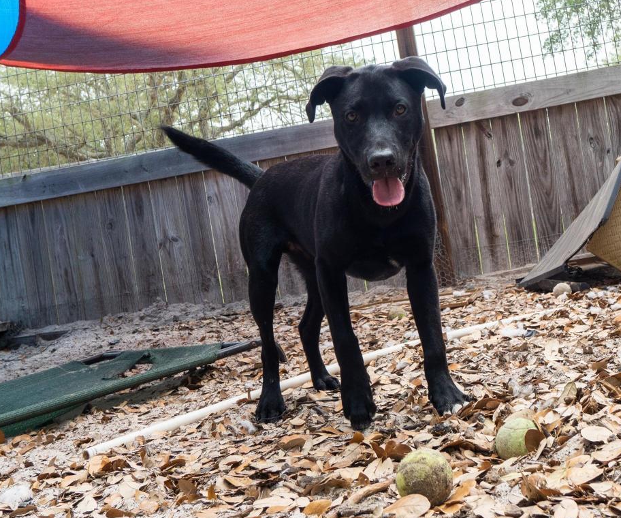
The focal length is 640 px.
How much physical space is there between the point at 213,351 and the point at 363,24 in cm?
218

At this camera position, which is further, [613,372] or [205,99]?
[205,99]

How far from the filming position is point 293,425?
254 centimetres

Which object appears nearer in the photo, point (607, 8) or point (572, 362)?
point (572, 362)

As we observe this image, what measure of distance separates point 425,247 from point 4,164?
4705 mm

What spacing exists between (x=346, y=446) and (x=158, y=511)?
63cm

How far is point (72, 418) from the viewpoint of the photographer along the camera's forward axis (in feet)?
10.7

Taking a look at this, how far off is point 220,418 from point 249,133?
3.27 m

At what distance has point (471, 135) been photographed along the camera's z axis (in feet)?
17.9

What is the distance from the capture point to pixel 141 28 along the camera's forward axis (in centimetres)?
358

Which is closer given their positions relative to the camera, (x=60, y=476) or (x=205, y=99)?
(x=60, y=476)

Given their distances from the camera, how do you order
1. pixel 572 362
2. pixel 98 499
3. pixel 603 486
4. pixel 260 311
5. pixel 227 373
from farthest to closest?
pixel 227 373 > pixel 260 311 > pixel 572 362 > pixel 98 499 > pixel 603 486

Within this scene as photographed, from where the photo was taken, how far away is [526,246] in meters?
5.41

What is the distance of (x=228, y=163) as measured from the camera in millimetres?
3466

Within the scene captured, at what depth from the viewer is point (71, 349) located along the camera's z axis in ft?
16.4

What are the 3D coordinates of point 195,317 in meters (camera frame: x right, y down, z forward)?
(-0.97, 0.50, 5.40)

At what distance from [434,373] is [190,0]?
2.30m

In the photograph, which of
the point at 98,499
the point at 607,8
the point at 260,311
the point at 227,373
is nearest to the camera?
the point at 98,499

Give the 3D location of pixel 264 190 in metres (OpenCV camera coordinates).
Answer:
(-0.23, -0.34, 3.17)

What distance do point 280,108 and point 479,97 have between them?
1656mm

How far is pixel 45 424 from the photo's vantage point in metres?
3.19

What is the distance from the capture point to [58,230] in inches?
226

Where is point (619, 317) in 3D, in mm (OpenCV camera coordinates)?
(1424, 272, 2988)
